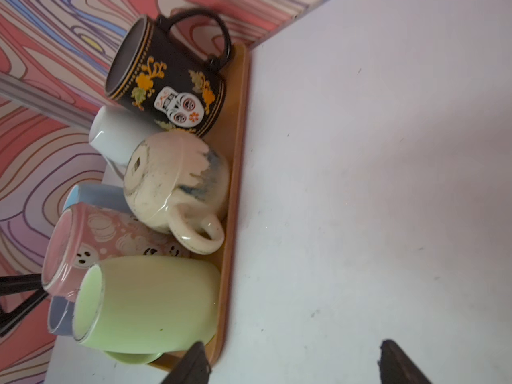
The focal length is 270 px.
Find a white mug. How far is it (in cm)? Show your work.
Location: (177, 175)
Edge pixels: (130, 157), (225, 212)
Size in the image = sqrt((225 - 130)^2 + (212 - 157)^2) = 110 px
Real size ≈ 10.6 cm
Distance from the camera = focal length * real size / size in the image = 270 * 10.6 / 110 = 26.0 cm
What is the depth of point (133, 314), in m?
0.20
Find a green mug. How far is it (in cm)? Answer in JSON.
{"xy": [147, 300], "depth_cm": 21.3}
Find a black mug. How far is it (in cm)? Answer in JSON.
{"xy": [161, 81], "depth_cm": 30.9}
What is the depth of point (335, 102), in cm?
24.6
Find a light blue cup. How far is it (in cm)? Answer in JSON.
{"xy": [94, 194], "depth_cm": 31.6}
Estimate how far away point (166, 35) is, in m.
0.31
